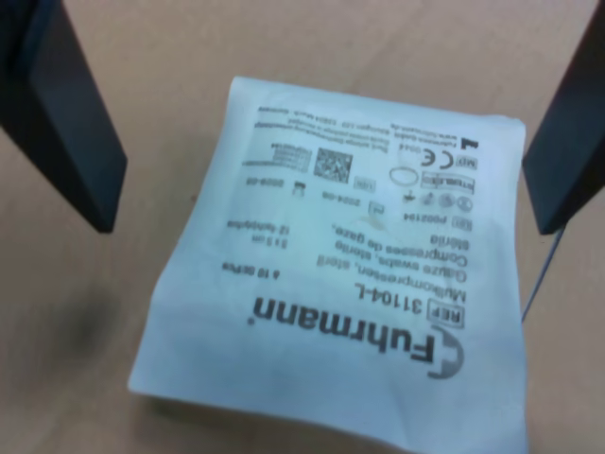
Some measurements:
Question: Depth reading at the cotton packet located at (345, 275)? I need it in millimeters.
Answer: 116

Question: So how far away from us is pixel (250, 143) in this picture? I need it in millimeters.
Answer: 137

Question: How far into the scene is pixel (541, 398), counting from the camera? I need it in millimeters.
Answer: 135

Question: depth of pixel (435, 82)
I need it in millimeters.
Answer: 192

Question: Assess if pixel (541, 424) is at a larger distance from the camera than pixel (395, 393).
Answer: Yes.

